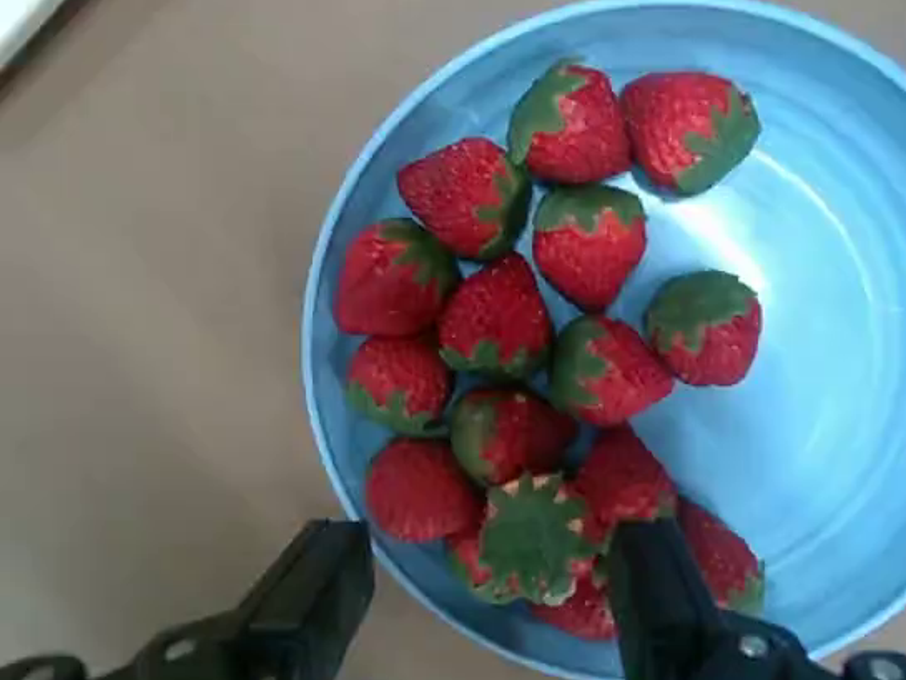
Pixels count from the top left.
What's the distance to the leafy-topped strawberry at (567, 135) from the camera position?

Around 0.158 metres.

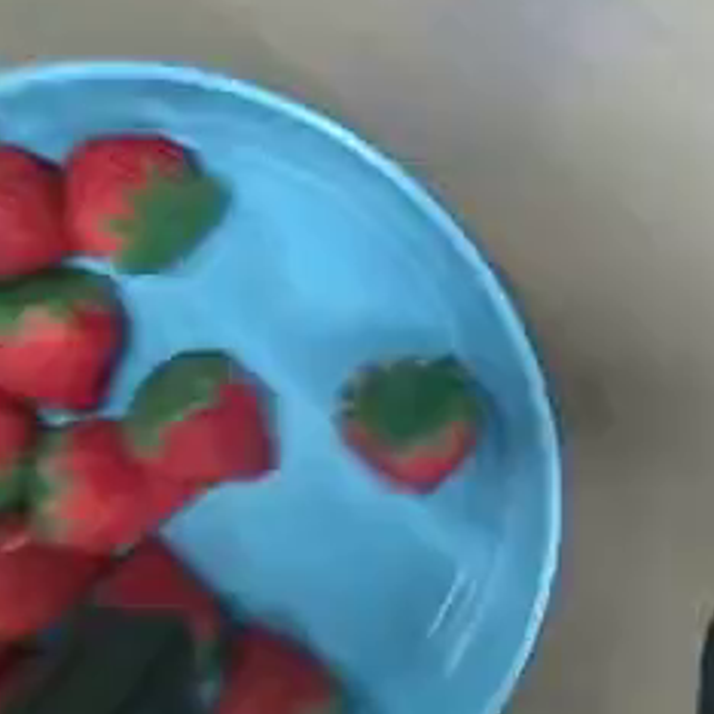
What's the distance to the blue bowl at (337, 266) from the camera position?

Around 0.283 metres.

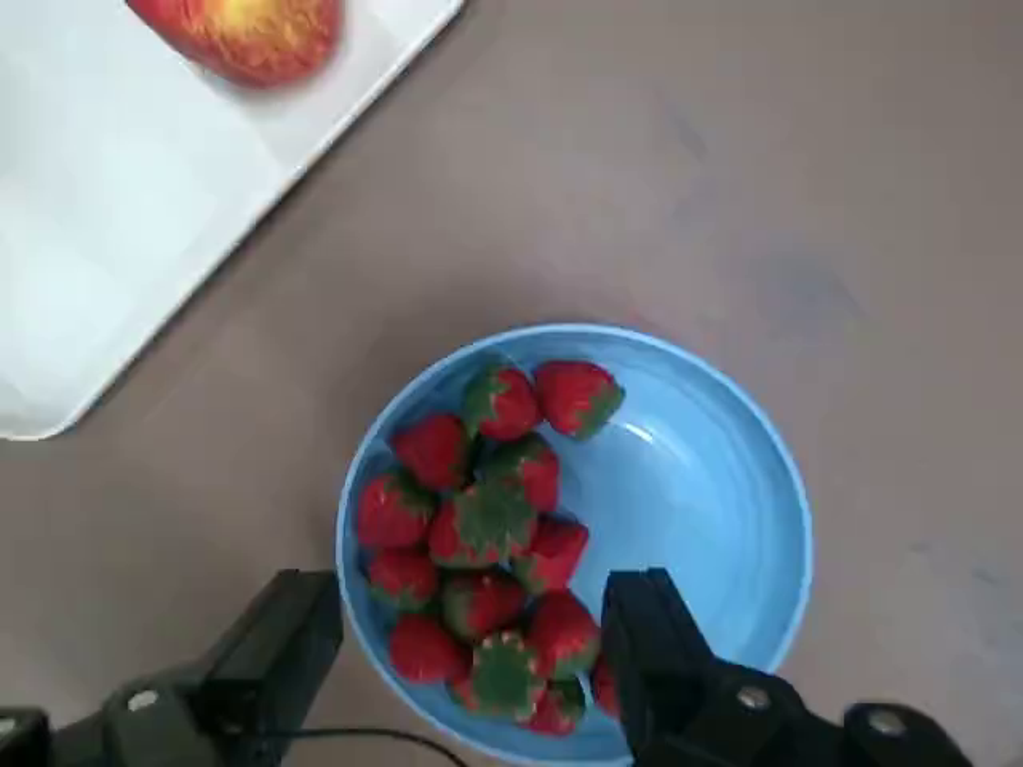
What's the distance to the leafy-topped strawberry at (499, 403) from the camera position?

Around 0.238 metres.

